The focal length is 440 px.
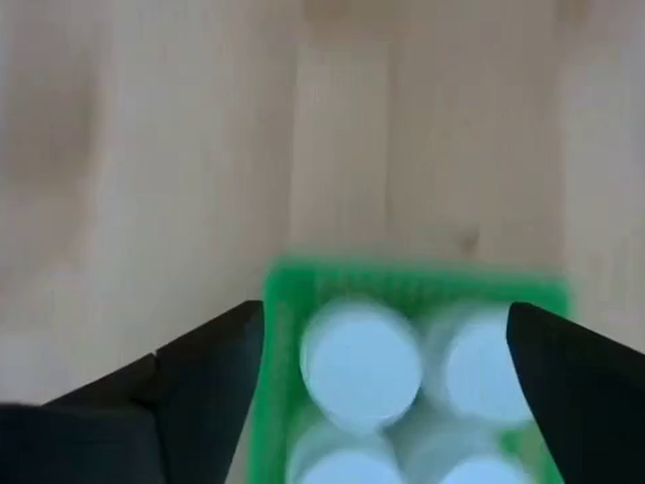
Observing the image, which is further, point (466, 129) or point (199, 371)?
point (466, 129)

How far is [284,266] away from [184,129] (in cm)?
7.7

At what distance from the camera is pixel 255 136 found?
0.665 feet

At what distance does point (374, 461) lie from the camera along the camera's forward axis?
0.462 ft

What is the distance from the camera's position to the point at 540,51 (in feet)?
0.730

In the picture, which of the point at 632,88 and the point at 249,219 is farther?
the point at 632,88

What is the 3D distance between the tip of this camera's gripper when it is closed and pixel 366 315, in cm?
4.4

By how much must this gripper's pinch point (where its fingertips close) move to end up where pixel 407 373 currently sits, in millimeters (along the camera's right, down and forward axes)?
(17, 26, 41)

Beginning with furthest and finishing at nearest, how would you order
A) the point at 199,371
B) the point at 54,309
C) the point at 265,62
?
the point at 265,62 → the point at 54,309 → the point at 199,371

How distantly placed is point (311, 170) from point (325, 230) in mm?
29

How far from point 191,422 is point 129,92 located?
17.6 cm

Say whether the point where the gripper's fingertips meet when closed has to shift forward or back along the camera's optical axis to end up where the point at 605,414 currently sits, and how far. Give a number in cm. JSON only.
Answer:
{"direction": "back", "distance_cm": 4.0}

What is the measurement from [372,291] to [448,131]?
87mm

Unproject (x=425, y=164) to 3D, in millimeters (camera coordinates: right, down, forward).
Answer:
(50, -37, 209)

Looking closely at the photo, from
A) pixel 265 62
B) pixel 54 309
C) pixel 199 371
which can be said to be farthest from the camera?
pixel 265 62

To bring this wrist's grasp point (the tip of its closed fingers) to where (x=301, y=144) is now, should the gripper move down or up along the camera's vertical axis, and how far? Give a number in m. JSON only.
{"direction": "up", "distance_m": 0.066}

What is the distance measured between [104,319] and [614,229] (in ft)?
0.803

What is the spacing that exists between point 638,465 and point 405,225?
0.148 meters

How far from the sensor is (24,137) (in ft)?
0.633

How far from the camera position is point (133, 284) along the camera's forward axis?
18.8 centimetres

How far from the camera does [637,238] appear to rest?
8.45 inches

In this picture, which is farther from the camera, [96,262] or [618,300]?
[618,300]

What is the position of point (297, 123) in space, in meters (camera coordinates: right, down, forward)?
(-0.012, -0.056, 0.205)

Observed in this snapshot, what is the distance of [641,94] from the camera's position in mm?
225

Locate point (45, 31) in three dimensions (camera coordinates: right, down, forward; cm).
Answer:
(-12.6, -9.6, 19.9)

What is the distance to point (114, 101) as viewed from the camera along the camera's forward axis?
199 mm

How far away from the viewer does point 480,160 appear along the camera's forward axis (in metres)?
0.212
